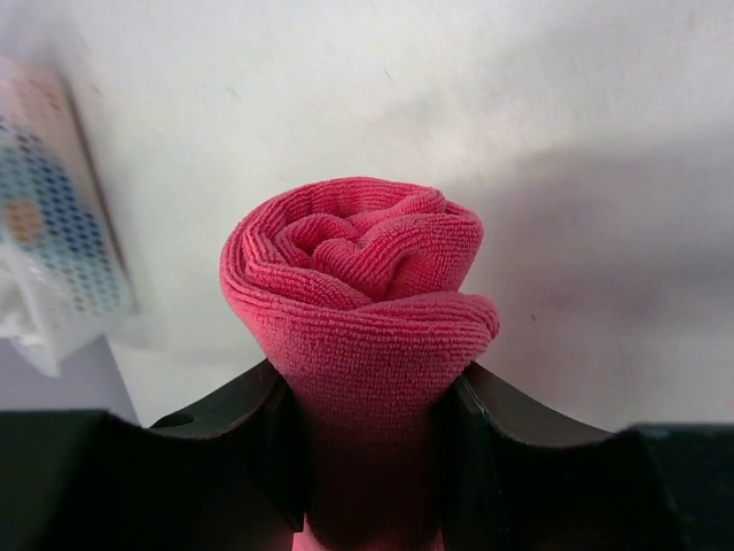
(1) Quick one: depth of pixel <624, 45> (cm)? Leave out the unit.
Solution: 15.1
(2) Quick one: depth of pixel <254, 251> (cm)? Leave out the unit.
Solution: 10.9
(3) Quick one: depth of pixel <525, 270> (cm)? Leave out the unit.
Solution: 19.8
(4) Quick one: depth of pixel <356, 528> (cm)? Leave out the unit.
Solution: 11.1
(5) Quick one: depth of pixel <145, 330> (cm)? Leave out the unit.
Solution: 55.1
